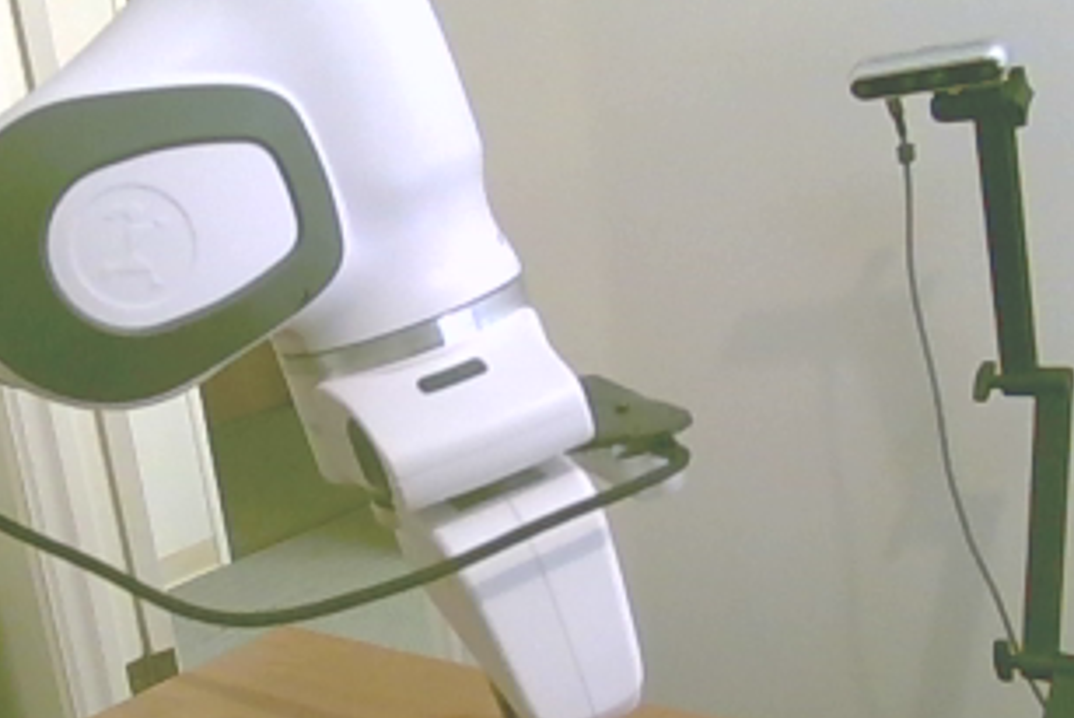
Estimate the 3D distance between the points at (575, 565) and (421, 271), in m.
0.105
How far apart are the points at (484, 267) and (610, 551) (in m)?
0.103
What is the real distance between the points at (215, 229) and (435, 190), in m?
0.077
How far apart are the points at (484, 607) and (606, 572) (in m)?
0.038
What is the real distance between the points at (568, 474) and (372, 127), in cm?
12.0
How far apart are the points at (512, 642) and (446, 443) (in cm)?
6.1
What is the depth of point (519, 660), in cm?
39.7
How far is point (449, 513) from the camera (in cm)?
40.1
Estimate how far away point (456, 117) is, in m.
0.430
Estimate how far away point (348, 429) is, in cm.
43.3
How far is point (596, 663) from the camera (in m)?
0.402
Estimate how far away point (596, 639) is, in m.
0.401
